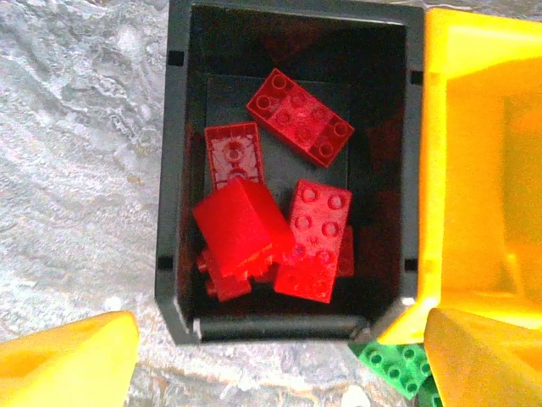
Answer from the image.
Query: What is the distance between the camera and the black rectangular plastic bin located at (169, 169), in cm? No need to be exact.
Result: Somewhere near 14cm.
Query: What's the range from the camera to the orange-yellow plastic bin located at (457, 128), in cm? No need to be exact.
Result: Close to 24cm.
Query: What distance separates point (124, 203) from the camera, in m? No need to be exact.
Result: The depth is 0.22m.
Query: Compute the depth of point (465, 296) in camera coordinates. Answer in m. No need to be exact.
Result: About 0.22m from the camera.
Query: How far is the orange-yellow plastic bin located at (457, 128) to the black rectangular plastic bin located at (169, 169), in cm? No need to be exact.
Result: That's roughly 21cm.
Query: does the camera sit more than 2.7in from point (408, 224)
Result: Yes
